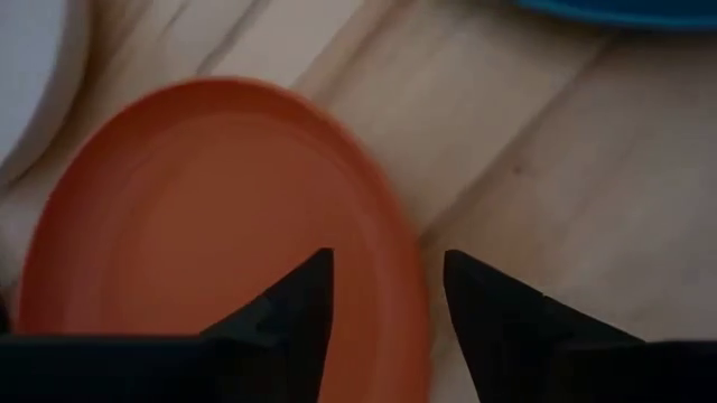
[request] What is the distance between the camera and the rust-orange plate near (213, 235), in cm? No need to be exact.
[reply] The rust-orange plate near (213, 235) has a depth from the camera of 17 centimetres.
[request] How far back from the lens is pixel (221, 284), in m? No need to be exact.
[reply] Pixel (221, 284) appears at a camera distance of 0.17 metres.
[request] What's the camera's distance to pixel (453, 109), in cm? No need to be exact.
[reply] The depth of pixel (453, 109) is 15 centimetres.
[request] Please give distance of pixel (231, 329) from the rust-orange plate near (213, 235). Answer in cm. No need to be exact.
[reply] Straight-line distance, pixel (231, 329) to the rust-orange plate near (213, 235): 12 centimetres.
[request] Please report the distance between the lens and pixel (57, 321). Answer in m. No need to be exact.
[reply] The camera sees pixel (57, 321) at a depth of 0.18 metres.
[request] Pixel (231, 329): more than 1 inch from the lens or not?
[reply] yes
